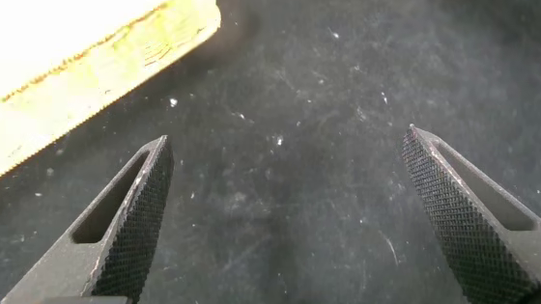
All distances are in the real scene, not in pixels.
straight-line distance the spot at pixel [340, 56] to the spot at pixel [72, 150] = 233 mm.
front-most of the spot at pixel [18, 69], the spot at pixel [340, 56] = The spot at pixel [18, 69].
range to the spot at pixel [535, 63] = 301 mm.
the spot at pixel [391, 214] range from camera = 234 mm.
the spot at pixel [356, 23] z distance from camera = 297 mm.
